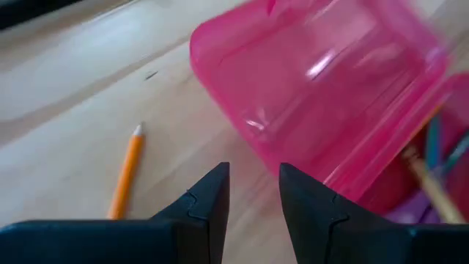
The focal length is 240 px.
Can you confirm the jaws are lined up with the orange pencil at (126, 172) to within 4 cm? True or false? -> false
Along the approach direction, how far is the orange pencil at (126, 172) past the fingertips? -> 4.5 cm
